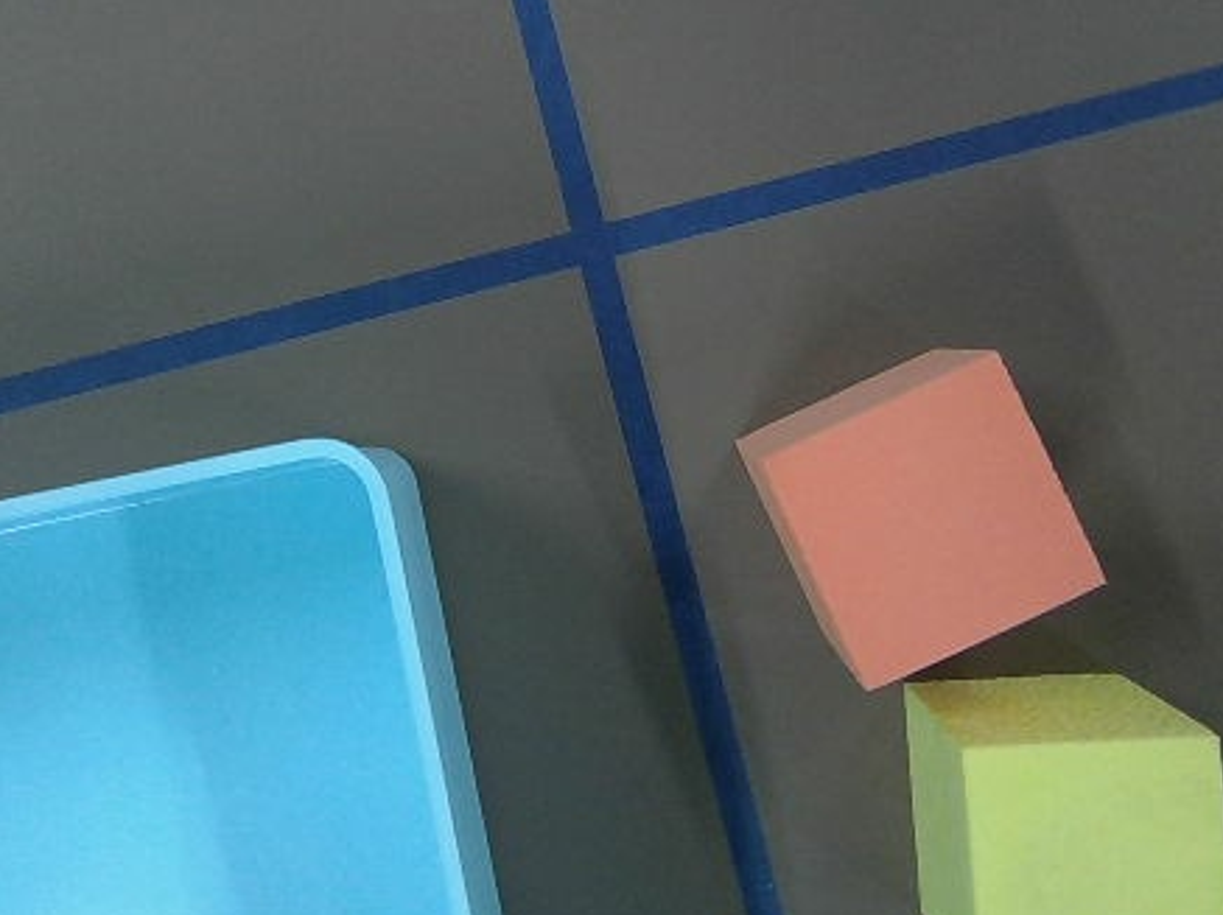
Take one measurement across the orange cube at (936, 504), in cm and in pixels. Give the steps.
True span ~ 6.5 cm
Opposite edges: (796, 570), (1047, 454)
Span in pixels = sqrt((1047 - 796)**2 + (570 - 454)**2) = 277 px
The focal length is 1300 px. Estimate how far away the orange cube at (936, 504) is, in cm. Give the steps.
Depth = focal length * true span / span in pixels = 1300 * 6.5 / 277 = 30.5 cm
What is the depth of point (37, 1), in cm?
37.9
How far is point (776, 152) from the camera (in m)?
0.368
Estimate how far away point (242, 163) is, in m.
0.375
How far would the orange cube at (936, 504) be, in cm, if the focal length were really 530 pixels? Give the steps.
Depth = focal length * true span / span in pixels = 530 * 6.5 / 277 = 12.4 cm
